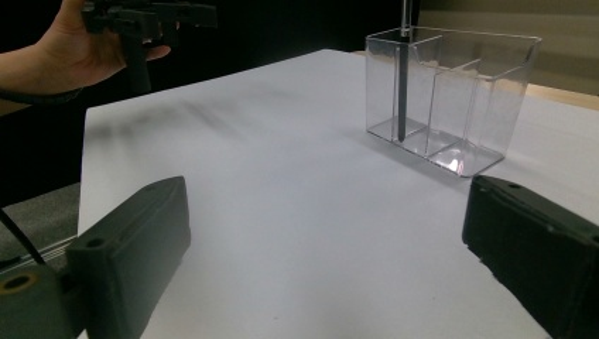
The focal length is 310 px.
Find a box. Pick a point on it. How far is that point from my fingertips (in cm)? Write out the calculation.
Where the fingertips would meet: pixel (323, 187), depth: about 11.2 cm
Box: pixel (447, 95), depth: about 23.6 cm
Forward = object depth - fingertip depth = 23.6 - 11.2 = 12.4 cm
Right of the fingertips: about 10.5 cm
Down from the fingertips: about -6.4 cm
Total distance = sqrt(forward^2 + right^2 + down^2) = sqrt(12.4^2 + 10.5^2 + (-6.4)^2) = 17.5 cm
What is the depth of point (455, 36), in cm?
27.1
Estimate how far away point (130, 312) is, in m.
0.064
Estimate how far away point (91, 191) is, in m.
0.303
